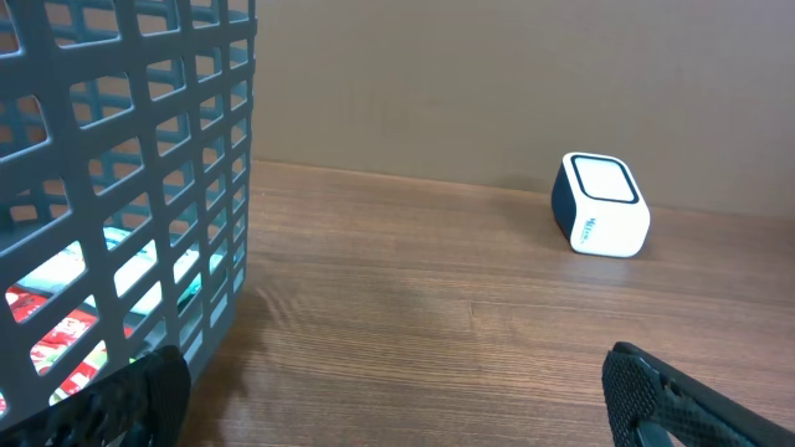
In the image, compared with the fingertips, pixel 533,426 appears lower.
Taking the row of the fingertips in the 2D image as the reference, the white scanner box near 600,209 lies above it.
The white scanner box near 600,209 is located 44.0 cm from the end effector's fingertips.
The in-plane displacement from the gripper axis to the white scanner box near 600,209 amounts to 23.3 cm to the right and 11.6 cm down.
